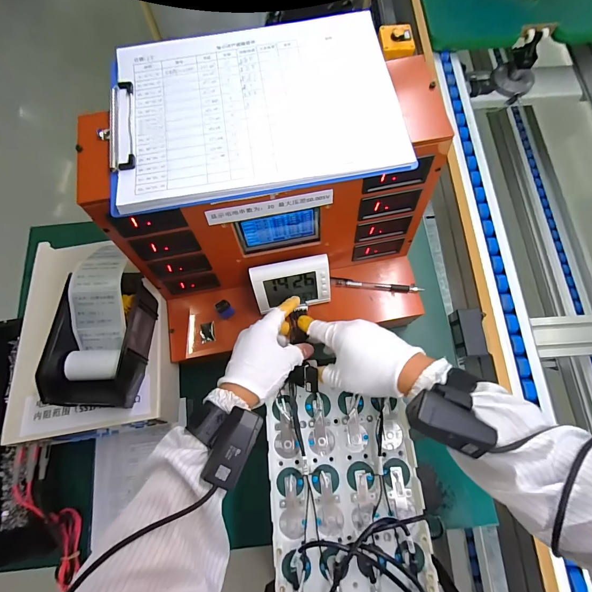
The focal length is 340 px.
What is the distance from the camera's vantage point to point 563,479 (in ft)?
0.896

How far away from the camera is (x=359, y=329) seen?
0.372 m

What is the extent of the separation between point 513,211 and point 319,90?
3.592 feet

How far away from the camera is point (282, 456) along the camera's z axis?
0.419 meters

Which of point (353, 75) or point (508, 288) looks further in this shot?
point (508, 288)

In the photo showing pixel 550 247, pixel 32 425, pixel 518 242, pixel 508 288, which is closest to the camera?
pixel 32 425

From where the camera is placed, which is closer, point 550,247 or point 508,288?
point 508,288

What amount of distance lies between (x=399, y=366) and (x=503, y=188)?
1174mm

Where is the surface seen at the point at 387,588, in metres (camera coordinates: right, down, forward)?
(0.100, 0.320, 0.371)

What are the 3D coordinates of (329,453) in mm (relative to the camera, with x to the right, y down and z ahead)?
(41, 194, 418)

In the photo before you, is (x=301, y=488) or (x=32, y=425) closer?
(x=301, y=488)

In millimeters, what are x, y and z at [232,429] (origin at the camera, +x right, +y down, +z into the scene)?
(-60, 126, 318)

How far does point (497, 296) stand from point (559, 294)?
1.896 feet

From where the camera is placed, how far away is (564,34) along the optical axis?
889mm

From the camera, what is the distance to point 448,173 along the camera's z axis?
0.682 metres

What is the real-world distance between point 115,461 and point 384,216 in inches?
22.80

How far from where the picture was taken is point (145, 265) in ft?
1.507

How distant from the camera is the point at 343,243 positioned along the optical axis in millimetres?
547

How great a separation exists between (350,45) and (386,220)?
0.209 metres

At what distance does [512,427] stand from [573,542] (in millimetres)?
91

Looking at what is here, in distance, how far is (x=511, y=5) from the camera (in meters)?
0.841

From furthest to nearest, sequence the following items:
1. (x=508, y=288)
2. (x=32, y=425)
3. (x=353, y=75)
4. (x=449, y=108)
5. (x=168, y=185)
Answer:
(x=449, y=108) → (x=508, y=288) → (x=32, y=425) → (x=353, y=75) → (x=168, y=185)

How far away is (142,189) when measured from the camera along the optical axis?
33.7cm
